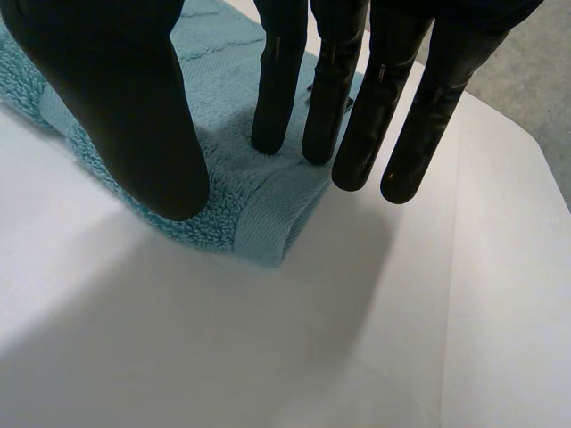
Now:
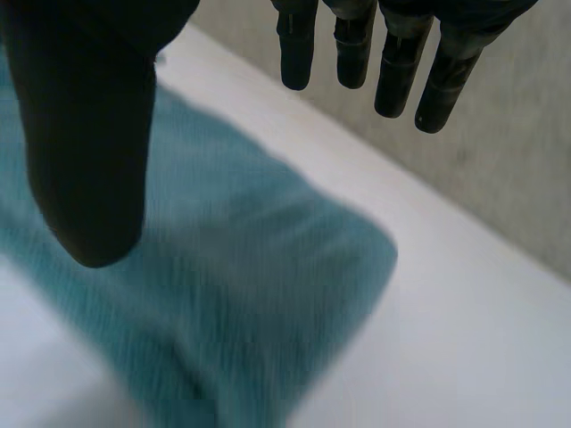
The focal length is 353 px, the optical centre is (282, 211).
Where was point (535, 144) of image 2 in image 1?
out of view
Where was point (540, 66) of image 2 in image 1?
out of view
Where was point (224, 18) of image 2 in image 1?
out of view
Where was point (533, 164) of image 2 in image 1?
out of view
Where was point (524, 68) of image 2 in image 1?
out of view
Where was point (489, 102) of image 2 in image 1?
out of view
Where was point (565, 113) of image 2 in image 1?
out of view
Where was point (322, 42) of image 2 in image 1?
out of view
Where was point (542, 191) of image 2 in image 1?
out of view
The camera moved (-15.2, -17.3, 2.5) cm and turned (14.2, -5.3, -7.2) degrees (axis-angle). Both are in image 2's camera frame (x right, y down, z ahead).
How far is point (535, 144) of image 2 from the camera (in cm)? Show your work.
Match in image 1: out of view, so can't triangulate
Estimated depth: about 51.2 cm
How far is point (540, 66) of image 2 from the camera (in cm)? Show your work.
Match in image 1: out of view, so can't triangulate
Estimated depth: about 48.9 cm
